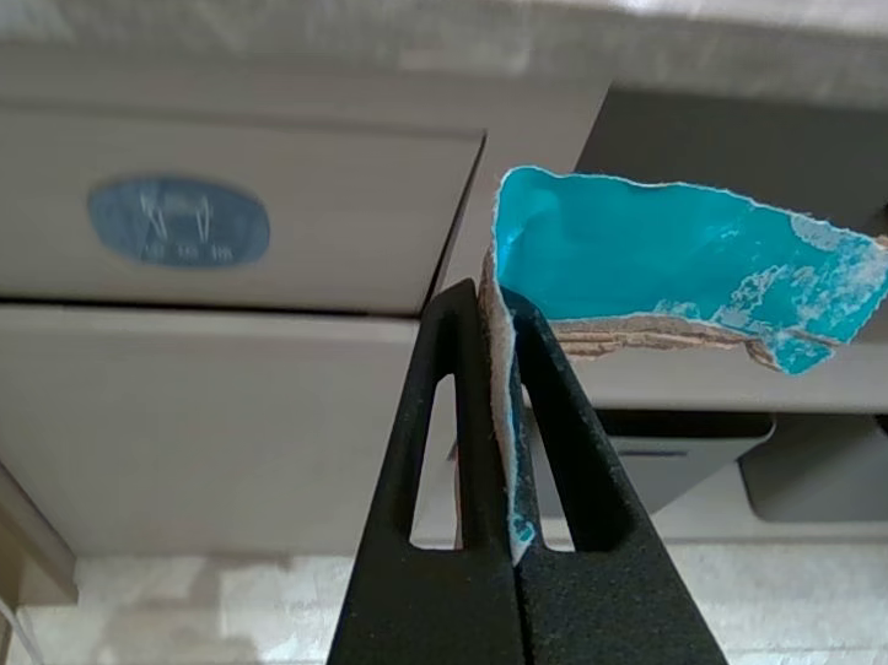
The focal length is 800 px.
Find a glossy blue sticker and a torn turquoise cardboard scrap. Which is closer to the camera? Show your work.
Glossy blue sticker: pixel (173, 221), depth: about 46.4 cm
Torn turquoise cardboard scrap: pixel (615, 249), depth: about 11.7 cm
Depths: 11.7 < 46.4
Answer: torn turquoise cardboard scrap
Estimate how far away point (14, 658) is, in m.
0.922
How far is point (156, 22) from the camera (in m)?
0.282
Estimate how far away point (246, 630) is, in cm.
97.7
